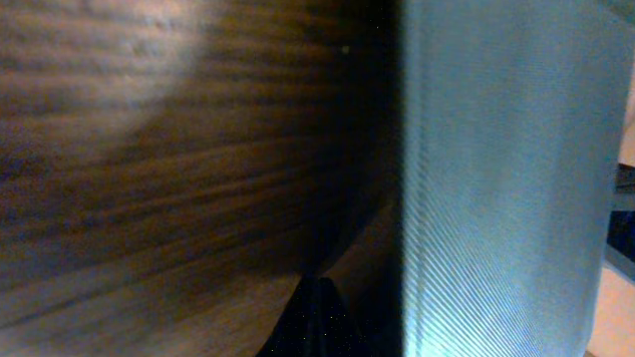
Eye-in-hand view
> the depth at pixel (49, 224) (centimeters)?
4.4 cm
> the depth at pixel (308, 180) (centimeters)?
7.5 cm
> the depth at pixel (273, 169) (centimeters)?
6.7 cm
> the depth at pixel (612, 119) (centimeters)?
15.7 cm
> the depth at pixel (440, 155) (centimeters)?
7.7 cm
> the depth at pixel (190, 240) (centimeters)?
6.2 cm
